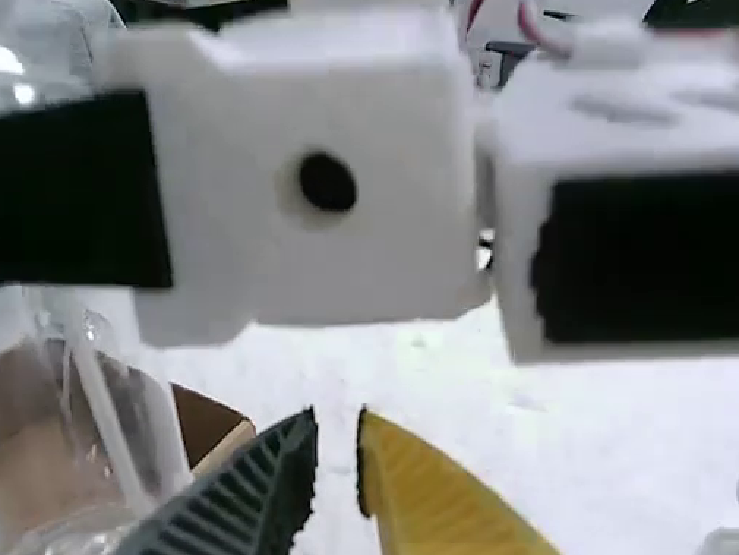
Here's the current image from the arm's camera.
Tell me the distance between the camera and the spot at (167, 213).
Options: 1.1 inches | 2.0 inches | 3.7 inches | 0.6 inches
3.7 inches
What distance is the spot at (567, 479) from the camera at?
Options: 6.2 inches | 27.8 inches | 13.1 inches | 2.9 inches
13.1 inches
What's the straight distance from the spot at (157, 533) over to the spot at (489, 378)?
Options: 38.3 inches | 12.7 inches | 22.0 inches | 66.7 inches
12.7 inches
